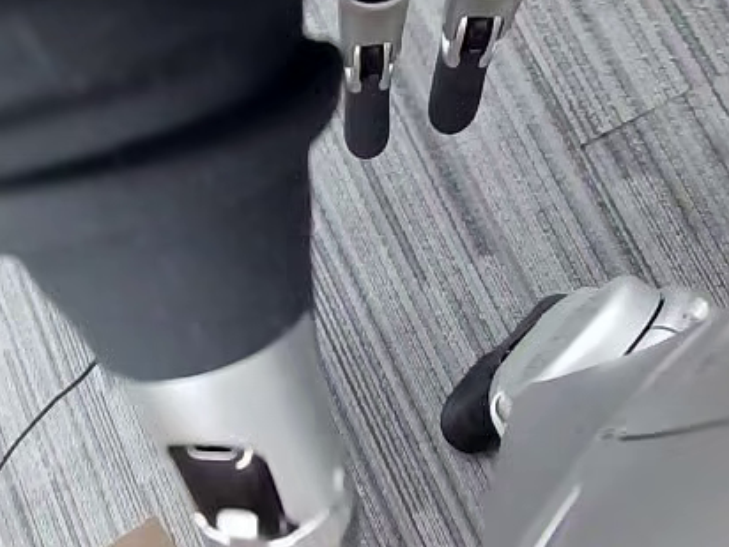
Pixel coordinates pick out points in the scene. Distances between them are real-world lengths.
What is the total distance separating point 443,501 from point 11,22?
604mm

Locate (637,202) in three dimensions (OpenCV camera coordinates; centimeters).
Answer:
(25.6, -6.5, 57.1)

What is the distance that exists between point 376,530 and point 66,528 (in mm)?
407

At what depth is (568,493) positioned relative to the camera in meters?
0.171

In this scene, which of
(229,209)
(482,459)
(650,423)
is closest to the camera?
(229,209)

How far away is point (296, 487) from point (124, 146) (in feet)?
0.156

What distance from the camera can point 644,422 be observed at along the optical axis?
6.04 inches

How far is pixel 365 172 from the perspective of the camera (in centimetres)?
61.1

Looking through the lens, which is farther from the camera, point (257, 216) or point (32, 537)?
point (32, 537)

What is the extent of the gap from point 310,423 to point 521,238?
0.542 metres

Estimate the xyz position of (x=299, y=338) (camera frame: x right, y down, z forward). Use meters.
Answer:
(-0.008, 0.008, 0.065)

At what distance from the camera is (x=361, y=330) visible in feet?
1.962

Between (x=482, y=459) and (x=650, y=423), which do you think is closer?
(x=650, y=423)

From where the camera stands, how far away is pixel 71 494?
63.1 cm

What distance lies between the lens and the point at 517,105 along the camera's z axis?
594mm

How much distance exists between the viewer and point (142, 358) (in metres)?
0.055

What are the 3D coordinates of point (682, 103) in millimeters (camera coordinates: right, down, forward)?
(292, -157, 574)

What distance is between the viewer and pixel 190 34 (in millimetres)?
47

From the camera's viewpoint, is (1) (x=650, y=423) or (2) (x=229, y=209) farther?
(1) (x=650, y=423)

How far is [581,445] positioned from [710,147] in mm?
483

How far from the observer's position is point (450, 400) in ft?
1.861

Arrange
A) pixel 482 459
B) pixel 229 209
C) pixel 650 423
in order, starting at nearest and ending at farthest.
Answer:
pixel 229 209 < pixel 650 423 < pixel 482 459
